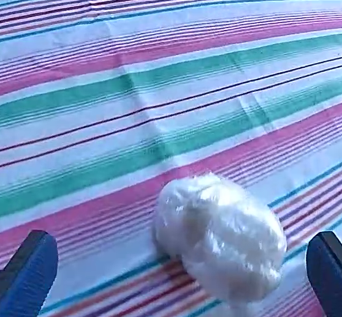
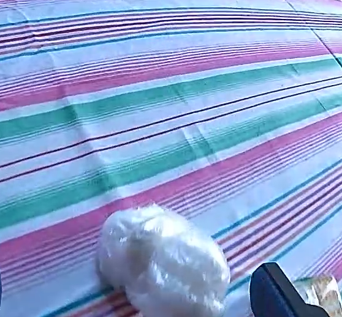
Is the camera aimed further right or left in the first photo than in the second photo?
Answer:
Left
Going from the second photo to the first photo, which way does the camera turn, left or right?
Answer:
Left
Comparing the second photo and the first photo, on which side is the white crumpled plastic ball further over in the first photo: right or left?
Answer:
Right
